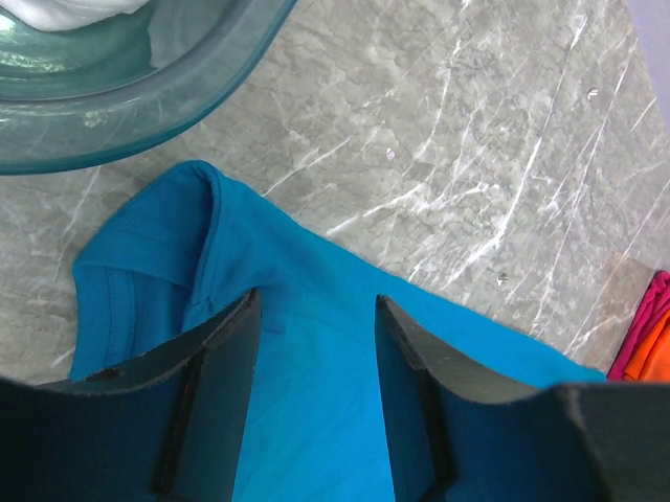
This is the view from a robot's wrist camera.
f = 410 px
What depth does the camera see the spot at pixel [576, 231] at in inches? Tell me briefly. Close to 17 inches.
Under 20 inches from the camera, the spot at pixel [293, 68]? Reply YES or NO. YES.
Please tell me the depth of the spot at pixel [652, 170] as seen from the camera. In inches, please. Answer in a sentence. It's roughly 20 inches from the lens.
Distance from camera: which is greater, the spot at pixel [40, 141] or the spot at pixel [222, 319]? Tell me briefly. The spot at pixel [222, 319], by depth.
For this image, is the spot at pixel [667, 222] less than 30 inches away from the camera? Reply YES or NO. YES.
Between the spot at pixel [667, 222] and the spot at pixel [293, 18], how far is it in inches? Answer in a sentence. The distance is about 25 inches.
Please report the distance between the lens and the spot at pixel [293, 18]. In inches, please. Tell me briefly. Approximately 8 inches.
